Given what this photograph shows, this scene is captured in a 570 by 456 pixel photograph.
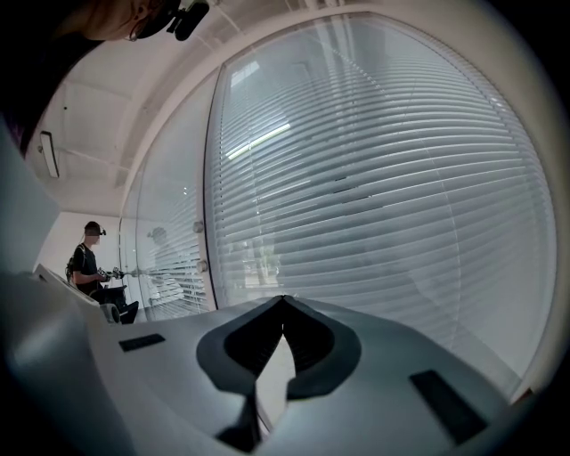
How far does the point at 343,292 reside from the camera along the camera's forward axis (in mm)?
211

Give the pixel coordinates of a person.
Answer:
(88, 259)

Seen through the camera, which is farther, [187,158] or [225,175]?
[187,158]

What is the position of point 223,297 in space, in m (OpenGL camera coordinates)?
(-0.167, -0.190, -0.323)

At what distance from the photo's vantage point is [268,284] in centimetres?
27.3

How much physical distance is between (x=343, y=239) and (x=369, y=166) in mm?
142

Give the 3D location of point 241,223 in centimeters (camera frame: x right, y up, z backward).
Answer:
(-10.6, 1.0, -31.8)

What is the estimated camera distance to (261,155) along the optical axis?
0.31 metres

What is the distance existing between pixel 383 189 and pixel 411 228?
8.1 cm

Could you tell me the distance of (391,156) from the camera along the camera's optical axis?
0.622 ft

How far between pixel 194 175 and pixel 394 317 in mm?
685

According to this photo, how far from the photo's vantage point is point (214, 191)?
14.57 inches

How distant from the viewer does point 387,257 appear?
18.7 cm

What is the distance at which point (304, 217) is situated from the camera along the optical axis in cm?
25.6

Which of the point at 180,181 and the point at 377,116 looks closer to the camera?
the point at 377,116

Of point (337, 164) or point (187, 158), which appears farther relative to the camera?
point (187, 158)

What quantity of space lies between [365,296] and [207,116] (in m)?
0.81

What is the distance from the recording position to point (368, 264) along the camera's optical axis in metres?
0.20
